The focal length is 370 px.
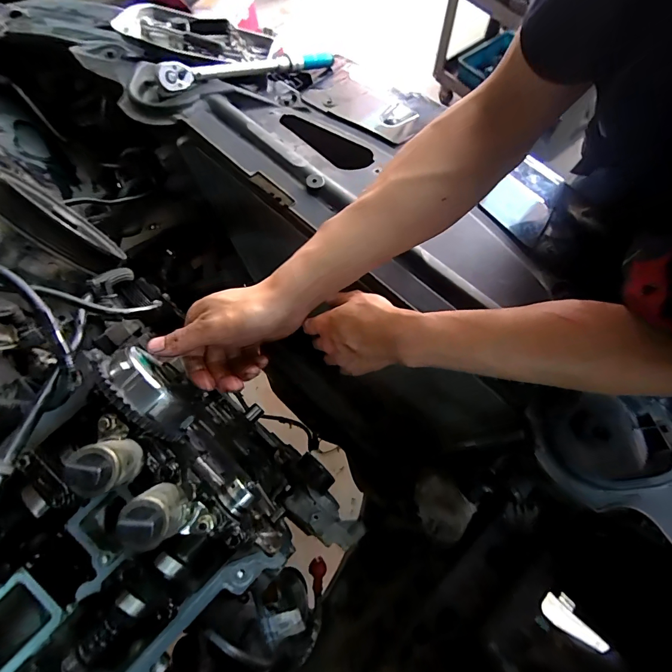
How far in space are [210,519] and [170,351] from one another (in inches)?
5.59

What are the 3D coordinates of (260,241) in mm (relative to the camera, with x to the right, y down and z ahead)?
(-146, -184, 722)

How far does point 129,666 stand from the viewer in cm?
29.6

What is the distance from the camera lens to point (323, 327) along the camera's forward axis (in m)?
0.417

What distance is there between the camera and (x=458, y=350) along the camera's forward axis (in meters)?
0.354

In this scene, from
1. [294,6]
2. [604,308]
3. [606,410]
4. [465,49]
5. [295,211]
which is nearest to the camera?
[604,308]

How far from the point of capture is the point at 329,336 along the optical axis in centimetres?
41.2

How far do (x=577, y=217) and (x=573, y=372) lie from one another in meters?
0.291

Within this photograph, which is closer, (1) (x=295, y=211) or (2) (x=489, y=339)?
(2) (x=489, y=339)

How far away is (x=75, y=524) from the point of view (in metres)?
0.304

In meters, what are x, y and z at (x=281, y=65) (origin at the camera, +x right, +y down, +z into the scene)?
(-0.087, -0.435, 0.596)

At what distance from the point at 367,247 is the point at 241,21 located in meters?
2.436

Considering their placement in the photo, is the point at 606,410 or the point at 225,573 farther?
the point at 606,410

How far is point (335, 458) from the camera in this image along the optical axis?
1224 mm

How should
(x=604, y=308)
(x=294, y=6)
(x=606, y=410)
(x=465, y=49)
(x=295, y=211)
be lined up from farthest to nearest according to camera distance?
(x=294, y=6)
(x=465, y=49)
(x=295, y=211)
(x=606, y=410)
(x=604, y=308)

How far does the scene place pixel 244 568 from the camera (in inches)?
12.24

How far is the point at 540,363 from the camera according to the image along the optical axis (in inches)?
13.21

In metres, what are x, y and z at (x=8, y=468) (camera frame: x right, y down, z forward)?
(-0.220, 0.089, 0.249)

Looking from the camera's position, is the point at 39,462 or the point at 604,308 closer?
the point at 39,462

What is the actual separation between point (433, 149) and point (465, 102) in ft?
0.147

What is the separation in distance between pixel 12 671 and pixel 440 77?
7.246 ft

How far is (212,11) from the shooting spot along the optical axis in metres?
1.803

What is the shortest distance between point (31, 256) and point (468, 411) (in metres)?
0.527
